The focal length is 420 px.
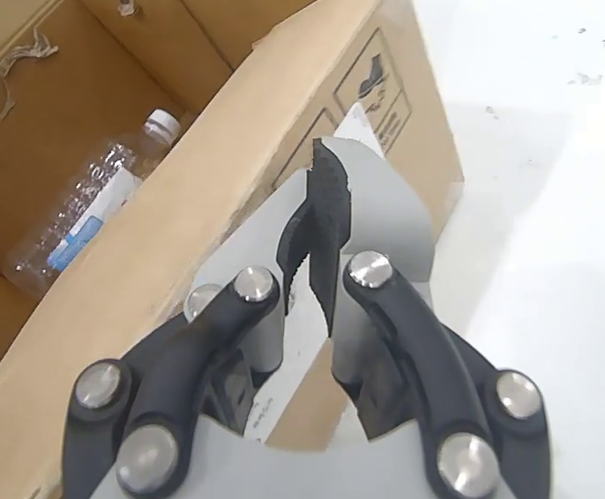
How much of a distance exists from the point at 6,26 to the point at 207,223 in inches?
12.01

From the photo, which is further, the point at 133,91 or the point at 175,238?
the point at 133,91

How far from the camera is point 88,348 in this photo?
137 millimetres

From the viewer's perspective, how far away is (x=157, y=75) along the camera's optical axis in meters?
0.364

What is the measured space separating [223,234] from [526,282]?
177 mm

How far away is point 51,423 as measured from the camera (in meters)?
0.131

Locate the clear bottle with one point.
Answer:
(78, 218)

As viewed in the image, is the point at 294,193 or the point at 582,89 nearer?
the point at 294,193

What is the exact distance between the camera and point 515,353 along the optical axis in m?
0.215

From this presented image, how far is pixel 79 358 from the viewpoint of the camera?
0.453 ft

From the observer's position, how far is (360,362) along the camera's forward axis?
0.090 meters

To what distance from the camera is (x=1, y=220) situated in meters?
0.349

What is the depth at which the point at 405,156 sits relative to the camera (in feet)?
0.616

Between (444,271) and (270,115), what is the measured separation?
15.3 cm

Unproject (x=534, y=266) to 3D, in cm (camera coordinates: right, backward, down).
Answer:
(12.4, -22.6, 1.0)

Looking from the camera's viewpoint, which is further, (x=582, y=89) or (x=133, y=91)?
(x=133, y=91)

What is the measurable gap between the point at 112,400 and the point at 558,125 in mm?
278

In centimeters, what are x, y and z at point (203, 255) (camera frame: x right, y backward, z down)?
(-2.8, -12.1, 0.1)
